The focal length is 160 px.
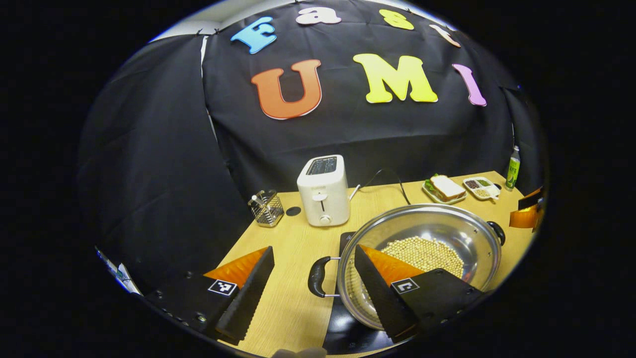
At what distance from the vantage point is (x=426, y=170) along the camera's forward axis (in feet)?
1.874

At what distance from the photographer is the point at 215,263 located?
498 millimetres

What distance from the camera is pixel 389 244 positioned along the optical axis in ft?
0.846

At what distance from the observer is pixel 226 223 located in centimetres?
60.7

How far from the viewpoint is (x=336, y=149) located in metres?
0.598

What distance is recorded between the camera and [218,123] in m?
0.570

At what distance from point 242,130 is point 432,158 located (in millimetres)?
828

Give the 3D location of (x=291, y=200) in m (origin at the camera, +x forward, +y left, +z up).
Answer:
(0.588, 0.095, -0.081)

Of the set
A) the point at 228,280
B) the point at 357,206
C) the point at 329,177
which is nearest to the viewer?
the point at 228,280

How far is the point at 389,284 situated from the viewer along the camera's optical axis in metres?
0.070

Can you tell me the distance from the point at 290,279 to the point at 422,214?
30.4 centimetres

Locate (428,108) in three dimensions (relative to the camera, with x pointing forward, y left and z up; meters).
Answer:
(0.468, -0.457, 0.342)

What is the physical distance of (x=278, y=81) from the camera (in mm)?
509

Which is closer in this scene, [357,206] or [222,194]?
[357,206]

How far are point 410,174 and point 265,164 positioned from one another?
0.624m

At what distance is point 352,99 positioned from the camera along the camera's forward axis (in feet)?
1.686

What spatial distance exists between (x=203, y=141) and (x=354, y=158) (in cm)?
62.1

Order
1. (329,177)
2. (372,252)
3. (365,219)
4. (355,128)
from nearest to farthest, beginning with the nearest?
(372,252)
(329,177)
(365,219)
(355,128)

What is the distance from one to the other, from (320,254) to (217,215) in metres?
0.496

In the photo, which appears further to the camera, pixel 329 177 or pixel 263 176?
pixel 263 176

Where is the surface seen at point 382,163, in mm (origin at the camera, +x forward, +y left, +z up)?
(592, -260, 78)

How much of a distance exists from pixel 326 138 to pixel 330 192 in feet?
1.007

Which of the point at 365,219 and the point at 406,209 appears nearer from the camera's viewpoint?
the point at 406,209
